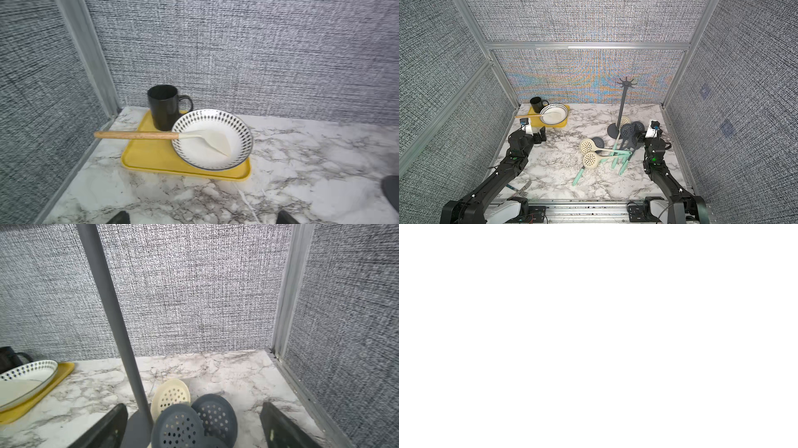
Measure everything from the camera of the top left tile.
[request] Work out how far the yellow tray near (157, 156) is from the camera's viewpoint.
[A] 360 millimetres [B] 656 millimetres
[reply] [A] 360 millimetres
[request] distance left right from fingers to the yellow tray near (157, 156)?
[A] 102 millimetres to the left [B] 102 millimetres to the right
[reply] [A] 102 millimetres to the left
